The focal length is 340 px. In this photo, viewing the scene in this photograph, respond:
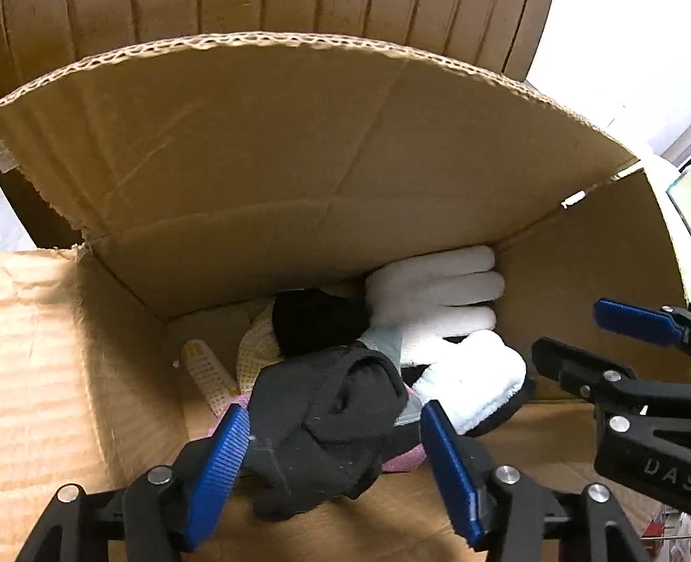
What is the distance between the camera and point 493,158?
0.441ft

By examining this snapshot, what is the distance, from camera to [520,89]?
8.9 centimetres

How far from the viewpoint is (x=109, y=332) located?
0.158 meters

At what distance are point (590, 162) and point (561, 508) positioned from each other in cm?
17.5

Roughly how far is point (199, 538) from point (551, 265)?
0.277m

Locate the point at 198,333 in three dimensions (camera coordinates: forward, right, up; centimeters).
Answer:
(29.8, -14.0, -4.7)

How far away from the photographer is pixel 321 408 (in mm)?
158

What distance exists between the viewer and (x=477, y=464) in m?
0.075

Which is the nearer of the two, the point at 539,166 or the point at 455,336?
the point at 539,166

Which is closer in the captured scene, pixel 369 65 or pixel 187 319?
pixel 369 65

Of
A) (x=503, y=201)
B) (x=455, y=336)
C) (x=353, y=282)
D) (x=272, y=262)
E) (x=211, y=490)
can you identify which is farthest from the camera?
(x=353, y=282)

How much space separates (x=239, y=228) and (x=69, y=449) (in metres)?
0.136

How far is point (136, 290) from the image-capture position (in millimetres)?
203

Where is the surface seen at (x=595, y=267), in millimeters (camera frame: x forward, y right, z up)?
(195, 181, 17)

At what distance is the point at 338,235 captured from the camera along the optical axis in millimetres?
197

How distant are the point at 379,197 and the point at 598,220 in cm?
16.6

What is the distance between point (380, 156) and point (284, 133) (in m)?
0.040

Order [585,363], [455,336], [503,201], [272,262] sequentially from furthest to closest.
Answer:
[455,336]
[272,262]
[503,201]
[585,363]

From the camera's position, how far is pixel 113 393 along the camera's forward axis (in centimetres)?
14.5

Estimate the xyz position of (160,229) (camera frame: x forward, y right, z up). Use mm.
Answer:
(134, -82, 25)

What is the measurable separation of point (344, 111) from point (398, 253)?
177mm

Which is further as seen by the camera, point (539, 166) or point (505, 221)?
point (505, 221)

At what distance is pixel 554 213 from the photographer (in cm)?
22.1
